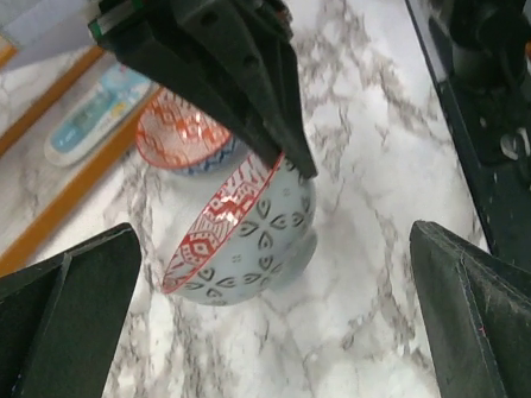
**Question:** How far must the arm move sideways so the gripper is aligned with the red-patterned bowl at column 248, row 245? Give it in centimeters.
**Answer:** To be in line with the red-patterned bowl at column 248, row 245, the fingertips should slide 1.7 centimeters to the left.

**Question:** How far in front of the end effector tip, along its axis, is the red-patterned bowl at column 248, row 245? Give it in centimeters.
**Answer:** Along the tool axis, the red-patterned bowl at column 248, row 245 sits beyond the tool tip by 4.4 centimeters.

